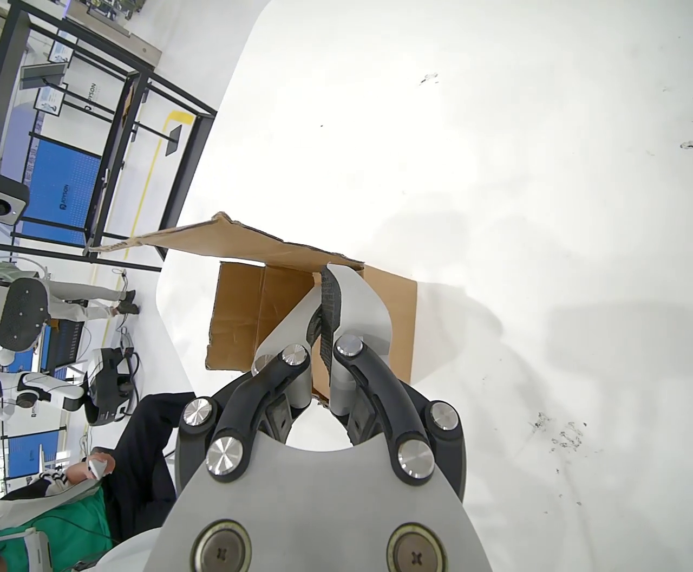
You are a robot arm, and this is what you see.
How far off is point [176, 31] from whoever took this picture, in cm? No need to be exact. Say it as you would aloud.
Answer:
Two hundred ninety-four centimetres
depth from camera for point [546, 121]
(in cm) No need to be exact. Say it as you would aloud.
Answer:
Fifteen centimetres
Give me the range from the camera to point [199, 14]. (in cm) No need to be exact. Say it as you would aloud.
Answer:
Two hundred fifty centimetres
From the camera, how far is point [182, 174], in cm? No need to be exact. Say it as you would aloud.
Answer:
One hundred thirty-one centimetres
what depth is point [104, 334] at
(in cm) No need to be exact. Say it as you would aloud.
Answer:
Three hundred eleven centimetres
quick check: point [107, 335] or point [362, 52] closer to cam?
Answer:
Point [362, 52]
